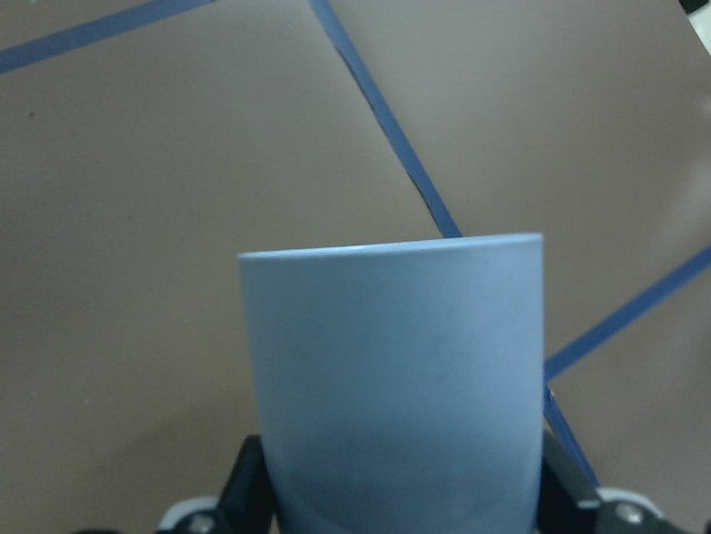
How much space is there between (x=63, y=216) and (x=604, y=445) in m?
0.284

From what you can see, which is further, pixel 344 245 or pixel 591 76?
pixel 591 76

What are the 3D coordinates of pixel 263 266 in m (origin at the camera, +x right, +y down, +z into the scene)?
(-0.020, -0.001, 0.108)

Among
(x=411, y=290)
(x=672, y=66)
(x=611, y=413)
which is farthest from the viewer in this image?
(x=672, y=66)

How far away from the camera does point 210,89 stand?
0.793 feet

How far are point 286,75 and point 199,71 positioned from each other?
4.1 centimetres

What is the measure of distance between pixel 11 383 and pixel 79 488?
0.049 metres

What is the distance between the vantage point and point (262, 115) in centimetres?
24.7

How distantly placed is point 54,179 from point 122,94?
0.048 m

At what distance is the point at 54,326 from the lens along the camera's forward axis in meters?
0.207

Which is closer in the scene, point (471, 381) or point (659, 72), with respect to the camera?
point (471, 381)

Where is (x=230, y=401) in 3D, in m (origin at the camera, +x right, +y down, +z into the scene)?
(-0.054, 0.057, 0.222)

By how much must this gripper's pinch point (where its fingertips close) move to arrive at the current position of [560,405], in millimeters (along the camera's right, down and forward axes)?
(94, 13, 108)

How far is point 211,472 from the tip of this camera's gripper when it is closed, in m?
0.095

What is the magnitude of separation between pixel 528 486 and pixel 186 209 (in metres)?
0.177

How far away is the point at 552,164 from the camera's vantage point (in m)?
0.292

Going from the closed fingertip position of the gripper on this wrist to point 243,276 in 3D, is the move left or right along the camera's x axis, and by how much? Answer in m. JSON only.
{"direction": "left", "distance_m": 0.038}

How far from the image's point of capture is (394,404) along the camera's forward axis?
0.343 ft

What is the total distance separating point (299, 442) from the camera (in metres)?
0.111

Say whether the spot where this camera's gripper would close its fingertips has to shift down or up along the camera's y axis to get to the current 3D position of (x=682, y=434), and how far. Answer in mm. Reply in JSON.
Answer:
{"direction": "down", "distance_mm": 35}

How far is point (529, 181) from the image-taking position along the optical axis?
0.935 ft

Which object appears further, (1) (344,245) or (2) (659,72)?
(2) (659,72)

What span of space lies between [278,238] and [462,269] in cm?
14.8

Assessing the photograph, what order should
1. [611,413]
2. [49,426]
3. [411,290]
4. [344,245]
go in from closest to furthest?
[411,290] → [49,426] → [344,245] → [611,413]

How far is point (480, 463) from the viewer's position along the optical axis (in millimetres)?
112

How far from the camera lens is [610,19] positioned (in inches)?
12.68

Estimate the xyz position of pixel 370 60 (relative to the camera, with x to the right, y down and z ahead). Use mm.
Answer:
(7, -108, 268)
